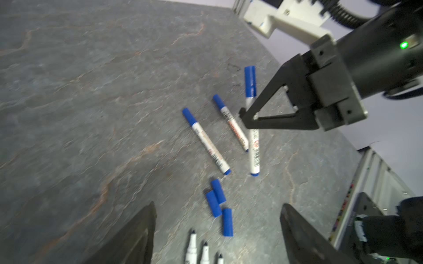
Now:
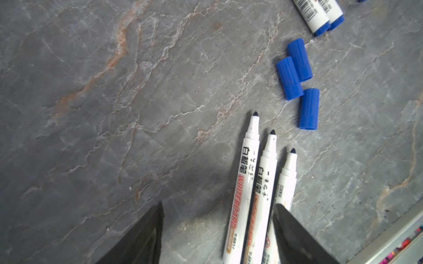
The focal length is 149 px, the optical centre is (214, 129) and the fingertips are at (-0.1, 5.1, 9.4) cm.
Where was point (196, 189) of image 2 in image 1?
out of view
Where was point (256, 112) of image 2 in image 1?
[194, 230]
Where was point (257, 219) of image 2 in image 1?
out of view
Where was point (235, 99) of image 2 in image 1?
[180, 221]
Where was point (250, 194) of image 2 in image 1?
out of view
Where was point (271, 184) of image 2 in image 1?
out of view
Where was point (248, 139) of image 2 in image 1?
[188, 254]
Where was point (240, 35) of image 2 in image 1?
[183, 178]
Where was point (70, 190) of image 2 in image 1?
out of view
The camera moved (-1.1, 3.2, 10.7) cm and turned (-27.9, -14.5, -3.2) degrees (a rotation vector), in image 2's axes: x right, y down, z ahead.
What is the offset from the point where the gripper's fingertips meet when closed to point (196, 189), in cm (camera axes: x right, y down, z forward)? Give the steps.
In image 1: out of view, so can't triangulate
Depth ≈ 12.7 cm
Right of the camera ≈ -1.5 cm
Down from the camera ≈ 4.7 cm
From the fingertips = (right, down, depth) - fingertips = (-1.5, 4.7, 12.7) - (-0.1, 5.1, 9.4) = (-1.4, -0.4, 3.3) cm
Between the fingers? no
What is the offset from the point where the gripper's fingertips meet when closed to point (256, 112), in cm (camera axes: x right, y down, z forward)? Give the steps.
In image 1: (194, 230)
Lens distortion: small, but non-square pixels can throw off triangulation
Depth ≈ 12.9 cm
Right of the camera = (x - centre x) · depth / focal length = (256 - 214) · 12.9 / 149 = 3.6 cm
Down from the camera = (y - centre y) · depth / focal length = (112 - 129) · 12.9 / 149 = -1.5 cm
From the fingertips = (right, down, depth) - fingertips = (3.6, -1.5, 12.9) - (-0.1, 5.1, 9.4) = (3.7, -6.6, 3.5) cm
Between the fingers? no
